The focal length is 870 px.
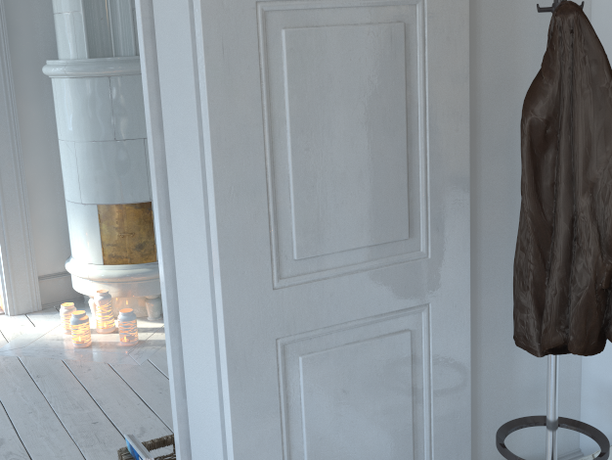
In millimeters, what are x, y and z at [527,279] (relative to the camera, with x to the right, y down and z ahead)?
(473, 106, 1868)

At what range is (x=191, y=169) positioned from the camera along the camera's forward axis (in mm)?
1894

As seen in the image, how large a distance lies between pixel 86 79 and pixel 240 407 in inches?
106

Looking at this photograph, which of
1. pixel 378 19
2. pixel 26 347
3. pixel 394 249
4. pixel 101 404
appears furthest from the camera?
pixel 26 347

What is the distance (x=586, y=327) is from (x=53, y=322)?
131 inches

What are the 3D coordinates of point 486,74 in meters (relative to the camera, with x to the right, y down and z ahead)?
(0.45, -0.38, 2.17)

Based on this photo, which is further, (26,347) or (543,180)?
(26,347)

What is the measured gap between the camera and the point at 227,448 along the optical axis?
1.93 m

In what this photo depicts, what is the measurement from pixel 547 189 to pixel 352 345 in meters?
0.56

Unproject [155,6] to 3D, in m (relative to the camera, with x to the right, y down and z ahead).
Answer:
(-0.34, -0.50, 1.93)

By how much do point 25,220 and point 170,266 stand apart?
108 inches

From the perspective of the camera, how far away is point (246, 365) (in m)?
1.88

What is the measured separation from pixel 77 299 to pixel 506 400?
307cm

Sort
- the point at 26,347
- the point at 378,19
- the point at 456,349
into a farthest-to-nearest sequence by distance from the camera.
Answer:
the point at 26,347
the point at 456,349
the point at 378,19

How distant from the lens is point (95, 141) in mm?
4229

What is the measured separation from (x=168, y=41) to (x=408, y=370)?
0.95 m

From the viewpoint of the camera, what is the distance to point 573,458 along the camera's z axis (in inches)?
101

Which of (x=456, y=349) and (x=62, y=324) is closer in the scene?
(x=456, y=349)

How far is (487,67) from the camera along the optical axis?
2.17m

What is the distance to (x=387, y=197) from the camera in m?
1.98

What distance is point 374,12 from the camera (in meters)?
1.89

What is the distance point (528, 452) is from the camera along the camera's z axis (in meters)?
2.48

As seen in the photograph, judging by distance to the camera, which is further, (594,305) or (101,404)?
(101,404)
